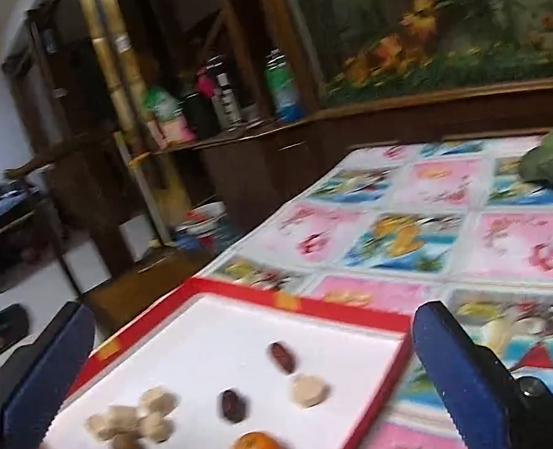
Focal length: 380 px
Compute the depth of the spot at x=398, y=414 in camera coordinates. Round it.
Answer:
The camera is 22 cm from the spot at x=398, y=414.
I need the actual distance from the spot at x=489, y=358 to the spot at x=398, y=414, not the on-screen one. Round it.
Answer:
Approximately 18 cm.
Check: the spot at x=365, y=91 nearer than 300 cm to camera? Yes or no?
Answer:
yes
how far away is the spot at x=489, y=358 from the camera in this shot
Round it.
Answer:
It's roughly 8 cm from the lens.
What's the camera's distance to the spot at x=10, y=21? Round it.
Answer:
Close to 311 cm.
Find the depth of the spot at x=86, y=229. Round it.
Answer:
Maybe 116 cm.
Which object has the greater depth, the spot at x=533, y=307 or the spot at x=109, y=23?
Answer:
The farther one is the spot at x=109, y=23.
